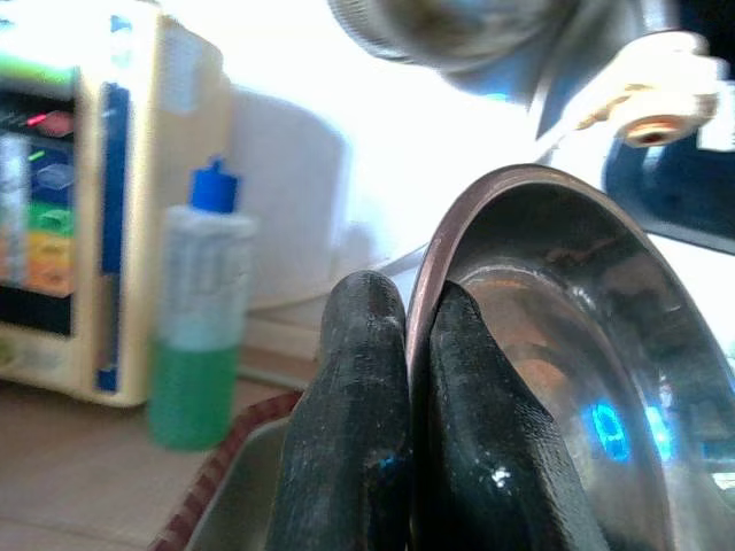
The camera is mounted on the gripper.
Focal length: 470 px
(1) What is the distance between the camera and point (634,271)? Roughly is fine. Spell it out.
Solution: Nineteen centimetres.
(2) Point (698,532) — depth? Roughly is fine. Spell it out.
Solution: Seventeen centimetres.
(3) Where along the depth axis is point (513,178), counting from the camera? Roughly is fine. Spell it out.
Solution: Thirteen centimetres.
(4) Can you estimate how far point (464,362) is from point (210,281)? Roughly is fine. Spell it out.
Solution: Twenty-six centimetres.
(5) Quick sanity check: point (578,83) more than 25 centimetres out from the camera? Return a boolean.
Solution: True
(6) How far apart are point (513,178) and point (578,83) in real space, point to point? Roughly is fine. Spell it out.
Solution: Thirty-four centimetres.
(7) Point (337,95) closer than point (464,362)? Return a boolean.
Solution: False
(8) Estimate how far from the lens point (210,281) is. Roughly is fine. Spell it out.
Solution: Thirty centimetres.
